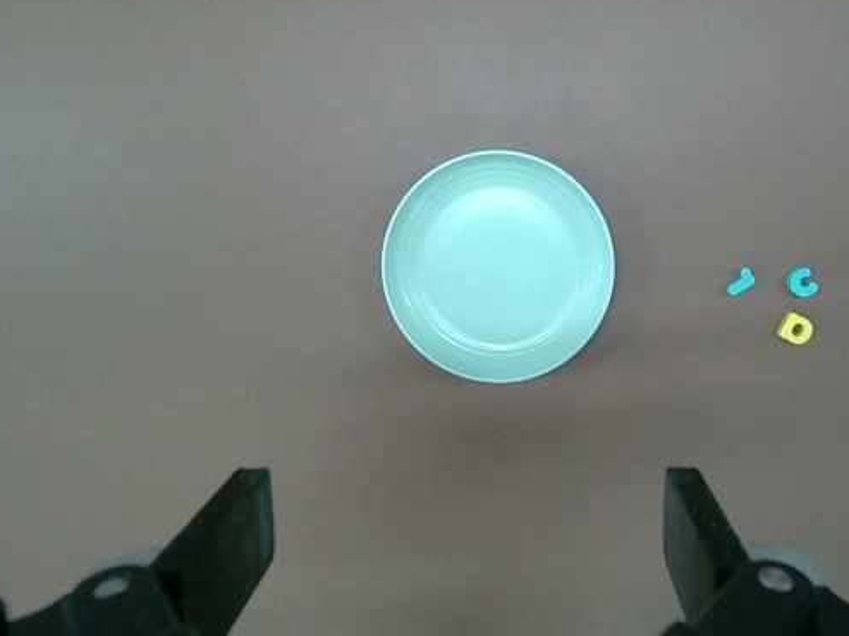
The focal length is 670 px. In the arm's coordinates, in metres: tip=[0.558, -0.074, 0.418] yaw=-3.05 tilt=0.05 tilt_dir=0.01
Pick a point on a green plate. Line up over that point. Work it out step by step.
Green plate: pixel (499, 269)
Going straight down, the gripper lands at: (523, 261)
Gap right in the picture ≈ -0.021 m
Gap up in the picture ≈ -0.005 m
Picture right, in the arm's axes = (cos(yaw), sin(yaw)) = (cos(-3.05), sin(-3.05)) = (-0.996, -0.091)
Picture up, in the arm's axes = (-sin(yaw), cos(yaw)) = (0.091, -0.996)
Move = gap right * picture right + gap up * picture up = -0.021 * (-0.996, -0.091) + (-0.005) * (0.091, -0.996) = (0.020, 0.007) m
New position = tip + move = (0.558, -0.074) + (0.020, 0.007) = (0.578, -0.067) m
Distance to move = sqrt(0.020^2 + 0.007^2) = 0.021 m
Lined up to begin with (within 0.02 m)? 0.021 >= 0.02, so no
